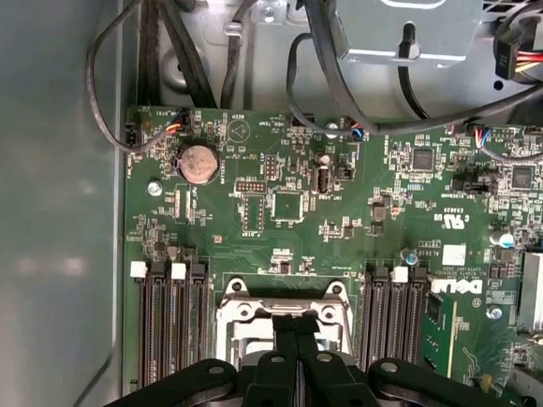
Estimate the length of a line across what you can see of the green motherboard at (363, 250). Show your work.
True size: about 22.6 cm
Edge pixels: (125, 248), (525, 252)
Apparent size = sqrt((525 - 125)^2 + (252 - 248)^2) = 400 px
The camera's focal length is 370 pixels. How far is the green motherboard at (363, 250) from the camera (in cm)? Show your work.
Depth = focal length * true size / apparent size = 370 * 22.6 / 400 = 20.9 cm
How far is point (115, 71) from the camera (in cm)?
18.6
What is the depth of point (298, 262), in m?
0.206
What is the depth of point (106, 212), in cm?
18.5
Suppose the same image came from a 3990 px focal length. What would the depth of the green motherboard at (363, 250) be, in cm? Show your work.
Depth = focal length * true size / apparent size = 3990 * 22.6 / 400 = 225.4 cm
